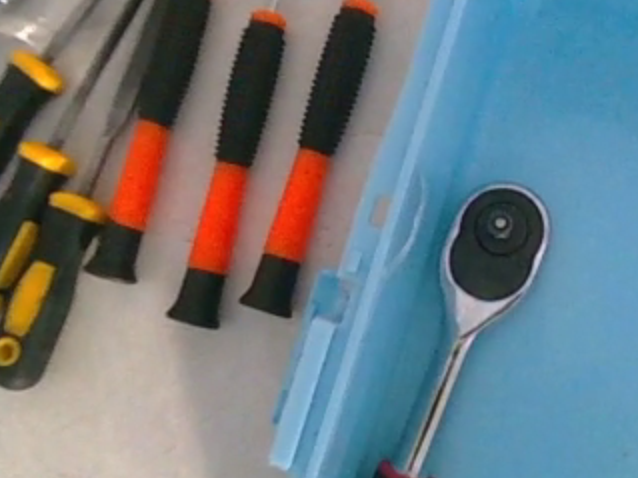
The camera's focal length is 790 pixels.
**In the actual world, the spot at (317,235) is how far from the spot at (101,417)?
A: 0.178 m
B: 0.089 m
C: 0.044 m**
B: 0.089 m

**how far between the spot at (15,421) and the spot at (33,117)
A: 0.096 m
B: 0.180 m**
A: 0.096 m

**Can you tell if the spot at (317,235) is more than 0.096 m away from the camera?
A: No
B: Yes**
B: Yes

**How far is the spot at (101,417) from where the picture was taken?
A: 0.250 m
B: 0.377 m
C: 0.166 m**
A: 0.250 m

